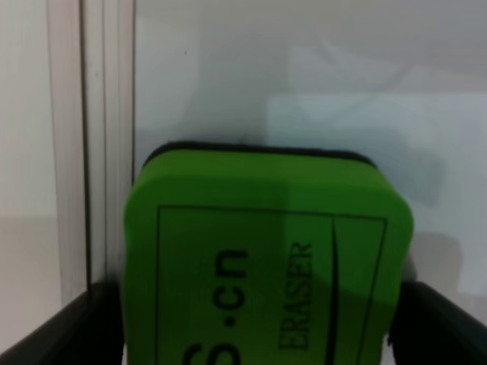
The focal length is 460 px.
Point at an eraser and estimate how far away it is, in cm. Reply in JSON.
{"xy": [266, 252], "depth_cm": 9.8}
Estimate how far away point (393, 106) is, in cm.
11.0
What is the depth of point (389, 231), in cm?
9.7
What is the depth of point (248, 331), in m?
0.105
